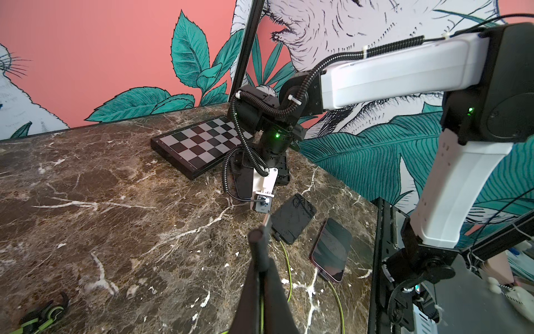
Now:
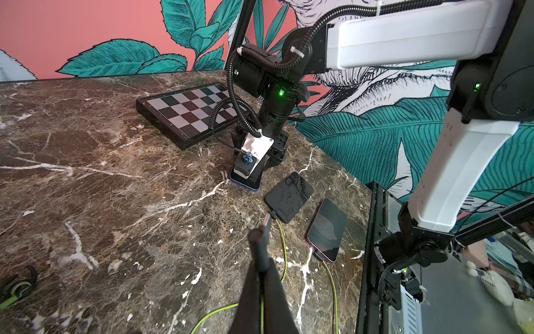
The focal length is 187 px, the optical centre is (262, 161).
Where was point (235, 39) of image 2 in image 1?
[236, 76]
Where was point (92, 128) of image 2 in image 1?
[113, 167]
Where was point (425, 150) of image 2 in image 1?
[426, 164]
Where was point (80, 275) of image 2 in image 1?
[103, 300]
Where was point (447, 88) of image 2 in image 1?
[437, 104]
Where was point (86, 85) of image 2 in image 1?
[109, 129]
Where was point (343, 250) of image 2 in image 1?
[349, 269]
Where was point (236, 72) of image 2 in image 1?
[235, 112]
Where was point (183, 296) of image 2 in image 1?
[193, 319]
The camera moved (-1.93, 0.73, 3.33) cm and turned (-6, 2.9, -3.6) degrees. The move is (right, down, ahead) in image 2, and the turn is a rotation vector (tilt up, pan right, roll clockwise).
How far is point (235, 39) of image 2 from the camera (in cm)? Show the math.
Match in image 1: (236, 76)
Lens distortion: small, but non-square pixels can throw off triangulation
Depth ≈ 76.2 cm
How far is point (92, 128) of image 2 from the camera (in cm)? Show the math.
Match in image 1: (113, 167)
Lens distortion: small
Corrected for the turn = (113, 167) rotated by (6, -2.9, 3.6) degrees = (97, 137)
Shift in y = 137 − 128 = 9 px, too small to triangulate
Depth ≈ 34.3 cm
